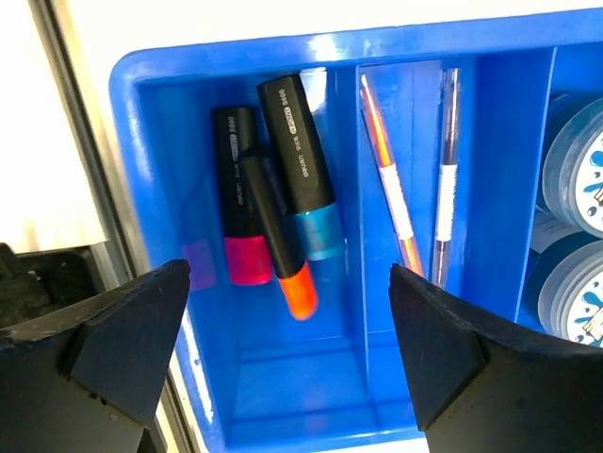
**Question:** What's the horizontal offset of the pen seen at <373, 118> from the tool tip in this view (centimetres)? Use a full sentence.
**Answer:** The lateral offset of the pen seen at <373, 118> from the gripper fingertips is 4.6 cm right.

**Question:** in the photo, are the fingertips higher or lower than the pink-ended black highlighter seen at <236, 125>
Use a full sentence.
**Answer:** The fingertips are lower in the photo.

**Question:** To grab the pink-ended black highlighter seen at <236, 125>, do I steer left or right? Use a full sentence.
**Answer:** In this image, the pink-ended black highlighter seen at <236, 125> sits on the gripper's left.

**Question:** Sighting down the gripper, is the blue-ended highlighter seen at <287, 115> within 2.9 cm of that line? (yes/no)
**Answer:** Yes.

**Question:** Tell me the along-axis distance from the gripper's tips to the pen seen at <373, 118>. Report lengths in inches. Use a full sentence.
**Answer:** The along-axis distance from the fingertips to the pen seen at <373, 118> works out to 3.9 in.

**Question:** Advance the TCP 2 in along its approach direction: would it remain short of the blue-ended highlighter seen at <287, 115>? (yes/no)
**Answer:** Yes.

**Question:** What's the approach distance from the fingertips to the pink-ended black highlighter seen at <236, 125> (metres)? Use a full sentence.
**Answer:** The gripper's remaining advance to be level with the pink-ended black highlighter seen at <236, 125> is 0.089 m.

